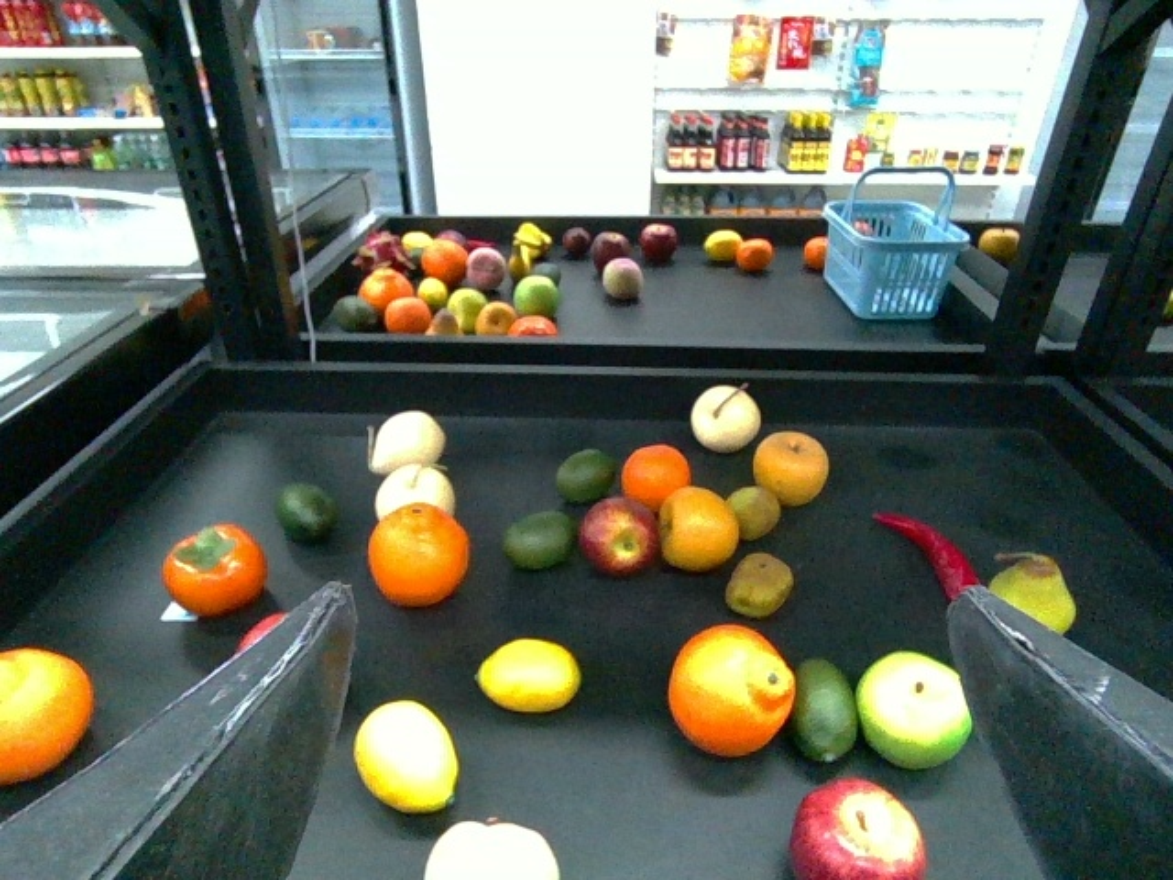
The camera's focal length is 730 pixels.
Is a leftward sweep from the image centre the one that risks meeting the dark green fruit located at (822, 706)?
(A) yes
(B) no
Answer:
B
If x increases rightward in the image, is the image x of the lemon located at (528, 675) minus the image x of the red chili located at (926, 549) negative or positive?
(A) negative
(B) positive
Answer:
A
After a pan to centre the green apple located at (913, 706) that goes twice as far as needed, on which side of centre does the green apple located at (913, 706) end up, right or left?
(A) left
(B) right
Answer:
A
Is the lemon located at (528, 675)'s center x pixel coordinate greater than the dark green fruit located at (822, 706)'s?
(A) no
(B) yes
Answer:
A
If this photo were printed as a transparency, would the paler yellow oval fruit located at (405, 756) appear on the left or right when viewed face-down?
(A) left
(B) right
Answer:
B
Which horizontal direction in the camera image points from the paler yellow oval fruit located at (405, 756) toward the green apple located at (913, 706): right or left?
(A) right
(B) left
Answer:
A
